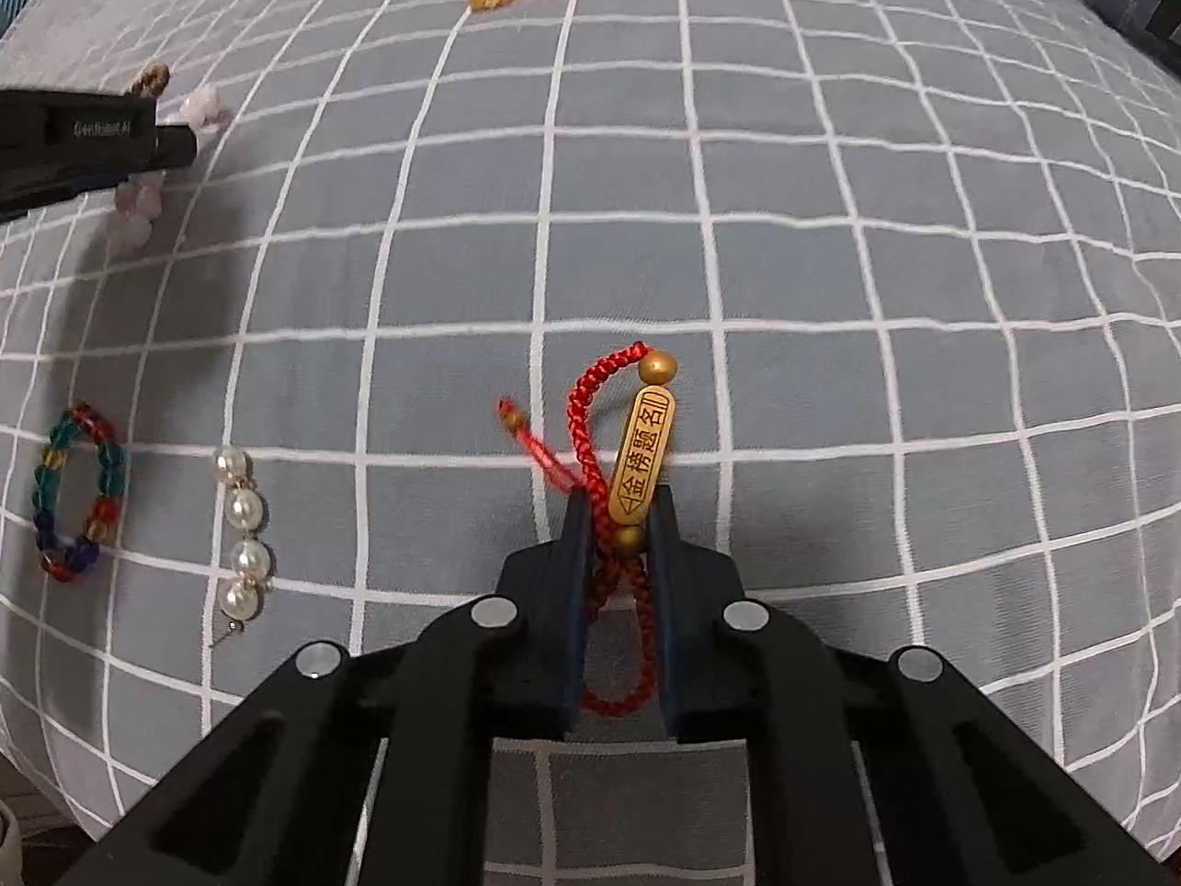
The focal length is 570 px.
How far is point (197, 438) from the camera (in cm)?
13.9
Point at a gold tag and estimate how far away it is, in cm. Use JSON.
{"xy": [648, 428], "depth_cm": 11.0}
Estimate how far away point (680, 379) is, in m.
0.148
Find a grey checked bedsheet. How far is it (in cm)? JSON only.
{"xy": [995, 304], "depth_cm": 15.7}
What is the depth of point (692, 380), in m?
0.148
